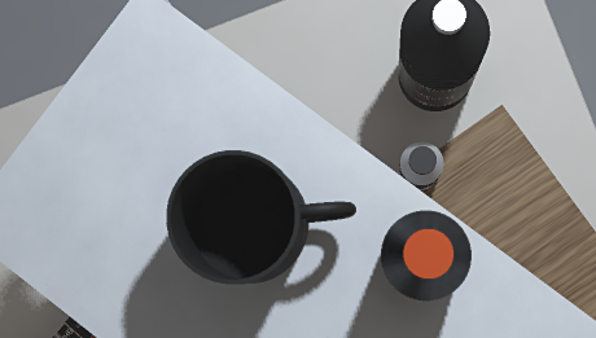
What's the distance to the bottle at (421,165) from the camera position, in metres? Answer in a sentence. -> The bottle at (421,165) has a depth from the camera of 1.25 meters.
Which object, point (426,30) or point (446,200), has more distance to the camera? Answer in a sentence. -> Checking point (426,30) against point (446,200), the farther from the camera turns out to be point (446,200).
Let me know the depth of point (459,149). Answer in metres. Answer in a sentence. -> Point (459,149) has a depth from the camera of 1.36 meters.
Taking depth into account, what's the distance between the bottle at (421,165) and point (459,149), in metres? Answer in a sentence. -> In the real scene, the bottle at (421,165) and point (459,149) are separated by 0.12 meters, point to point.
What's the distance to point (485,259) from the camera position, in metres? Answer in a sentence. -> The depth at point (485,259) is 0.84 meters.
